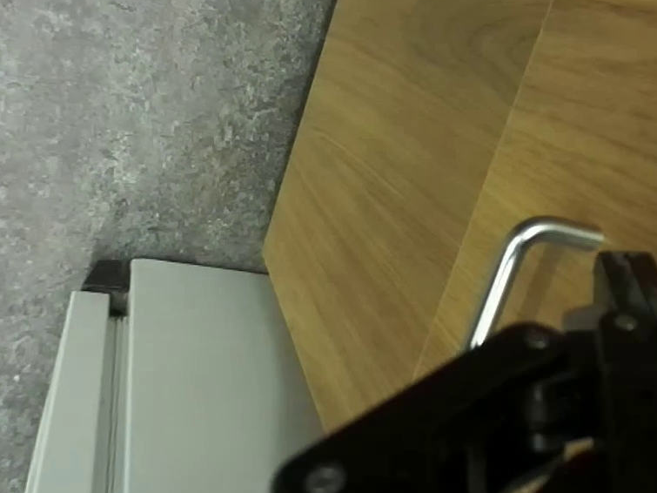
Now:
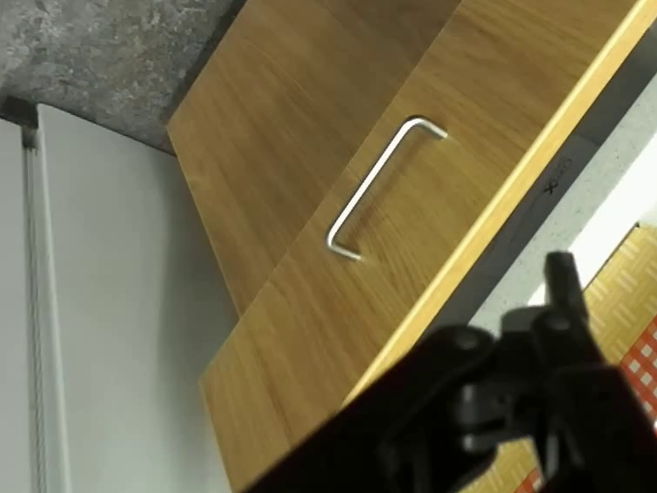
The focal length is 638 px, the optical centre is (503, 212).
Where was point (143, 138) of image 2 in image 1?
[248, 267]
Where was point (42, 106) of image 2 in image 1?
[136, 262]
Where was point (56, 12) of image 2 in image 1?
[125, 157]
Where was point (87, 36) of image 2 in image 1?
[163, 173]
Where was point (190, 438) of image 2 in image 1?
out of view
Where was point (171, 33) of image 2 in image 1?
[248, 144]
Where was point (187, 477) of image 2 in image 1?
out of view
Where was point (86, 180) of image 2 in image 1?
[180, 341]
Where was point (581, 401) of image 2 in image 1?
on the gripper
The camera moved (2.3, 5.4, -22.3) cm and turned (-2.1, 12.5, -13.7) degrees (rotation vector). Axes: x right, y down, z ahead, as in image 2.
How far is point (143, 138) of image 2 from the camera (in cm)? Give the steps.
In image 1: (248, 267)
Lens distortion: small
With the camera's turn undone = (248, 267) rotated by (2.1, -12.5, 13.7) degrees = (66, 161)
Parallax in x = 66 − 143 = -77 px
Pixels from centre = 66 − 503 = -437 px
Depth = (focal length × move right − pixels from centre × move ahead) / parallax = (638 × 2.3 − (-437) × (-22.3)) / (-77) = (1467.4 − 9745.1) / (-77) = -8277.7 / (-77) = 107.5 cm
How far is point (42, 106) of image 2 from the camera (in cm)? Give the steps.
In image 1: (136, 262)
Lens distortion: small
With the camera's turn undone = (136, 262) rotated by (2.1, -12.5, 13.7) degrees = (-77, 123)
Parallax in x = -77 − 42 = -119 px
Pixels from centre = -77 − 503 = -580 px
Depth = (focal length × move right − pixels from centre × move ahead) / parallax = (638 × 2.3 − (-580) × (-22.3)) / (-119) = (1467.4 − 12934) / (-119) = -11466.6 / (-119) = 96.4 cm
